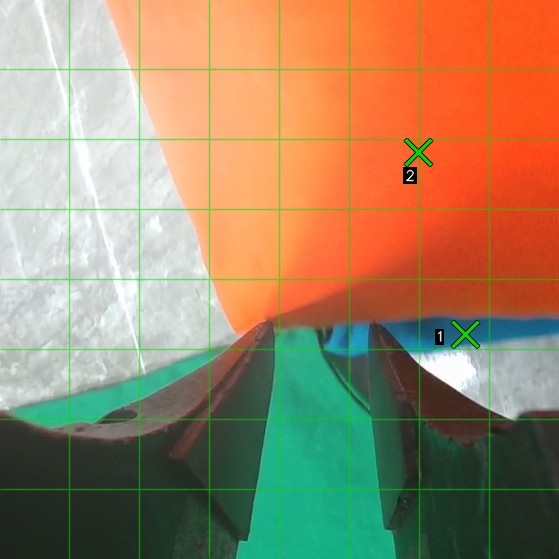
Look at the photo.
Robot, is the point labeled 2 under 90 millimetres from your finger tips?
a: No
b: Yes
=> b: Yes
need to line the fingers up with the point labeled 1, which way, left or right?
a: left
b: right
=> b: right
